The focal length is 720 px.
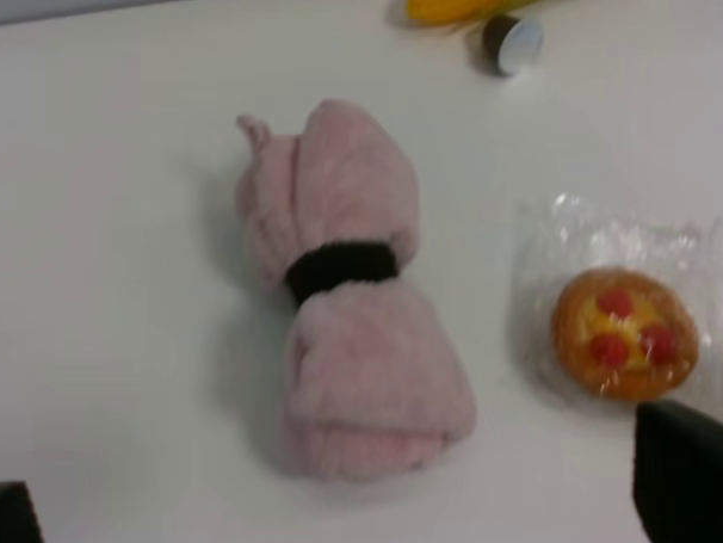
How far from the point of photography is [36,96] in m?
0.47

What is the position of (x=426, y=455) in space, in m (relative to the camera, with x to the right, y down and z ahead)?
(0.028, 0.080, 0.319)

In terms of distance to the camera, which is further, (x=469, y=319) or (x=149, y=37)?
(x=149, y=37)

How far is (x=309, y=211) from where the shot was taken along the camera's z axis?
0.34m

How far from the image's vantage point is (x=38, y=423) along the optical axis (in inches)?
15.11

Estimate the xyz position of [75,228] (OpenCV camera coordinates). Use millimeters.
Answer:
(-167, -25, 430)

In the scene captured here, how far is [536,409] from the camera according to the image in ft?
1.23

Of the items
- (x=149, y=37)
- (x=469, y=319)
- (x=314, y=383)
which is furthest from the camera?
(x=149, y=37)

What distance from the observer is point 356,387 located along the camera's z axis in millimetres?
299

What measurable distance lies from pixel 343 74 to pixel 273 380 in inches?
8.07

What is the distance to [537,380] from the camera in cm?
38.0

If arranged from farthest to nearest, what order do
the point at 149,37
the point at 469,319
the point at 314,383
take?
the point at 149,37, the point at 469,319, the point at 314,383

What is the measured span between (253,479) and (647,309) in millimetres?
212

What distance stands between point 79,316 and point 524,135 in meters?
0.28

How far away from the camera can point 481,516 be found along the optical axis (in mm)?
354

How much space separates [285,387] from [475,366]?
0.383ft

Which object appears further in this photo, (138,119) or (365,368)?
(138,119)

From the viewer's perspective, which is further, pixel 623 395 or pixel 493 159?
pixel 493 159

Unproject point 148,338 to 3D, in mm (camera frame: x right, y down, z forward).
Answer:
(-116, 36, 400)

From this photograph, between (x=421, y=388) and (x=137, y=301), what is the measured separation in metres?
0.18

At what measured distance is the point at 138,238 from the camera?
42.6 cm

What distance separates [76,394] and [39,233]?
10.3 centimetres

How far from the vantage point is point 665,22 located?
0.47 metres
